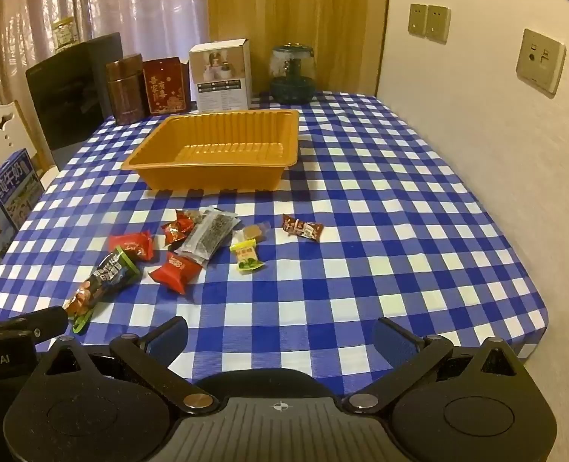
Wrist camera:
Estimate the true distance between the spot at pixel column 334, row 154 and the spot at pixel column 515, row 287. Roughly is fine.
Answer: The estimated distance from the spot at pixel column 515, row 287 to the spot at pixel column 334, row 154 is 39cm.
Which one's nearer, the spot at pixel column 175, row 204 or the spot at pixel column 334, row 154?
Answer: Of the spot at pixel column 175, row 204 and the spot at pixel column 334, row 154, nearest the camera position is the spot at pixel column 175, row 204.
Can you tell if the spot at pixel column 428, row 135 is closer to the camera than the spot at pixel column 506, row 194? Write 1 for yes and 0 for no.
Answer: 0
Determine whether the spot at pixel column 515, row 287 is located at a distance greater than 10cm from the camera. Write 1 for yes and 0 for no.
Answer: 1
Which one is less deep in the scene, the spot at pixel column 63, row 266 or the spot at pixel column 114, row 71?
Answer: Looking at the spot at pixel column 63, row 266 and the spot at pixel column 114, row 71, the camera sits closer to the spot at pixel column 63, row 266.
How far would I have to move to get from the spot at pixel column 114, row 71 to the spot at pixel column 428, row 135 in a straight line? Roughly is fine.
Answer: The Euclidean distance from the spot at pixel column 114, row 71 to the spot at pixel column 428, row 135 measures 81cm.
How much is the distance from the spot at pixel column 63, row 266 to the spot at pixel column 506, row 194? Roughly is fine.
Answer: A straight line from the spot at pixel column 63, row 266 to the spot at pixel column 506, row 194 would be 70cm long.
